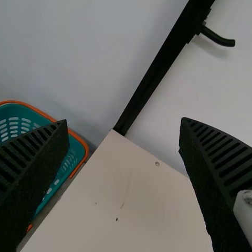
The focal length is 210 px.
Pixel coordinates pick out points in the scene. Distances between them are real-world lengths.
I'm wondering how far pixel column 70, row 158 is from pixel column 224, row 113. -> around 458 mm
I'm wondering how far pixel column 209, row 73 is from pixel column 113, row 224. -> around 402 mm
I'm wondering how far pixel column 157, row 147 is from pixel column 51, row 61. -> around 416 mm
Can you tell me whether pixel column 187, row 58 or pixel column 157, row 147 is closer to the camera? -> pixel column 187, row 58
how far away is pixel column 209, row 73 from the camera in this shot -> around 462 mm
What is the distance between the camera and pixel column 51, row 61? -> around 615 mm
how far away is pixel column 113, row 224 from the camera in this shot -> around 446 mm
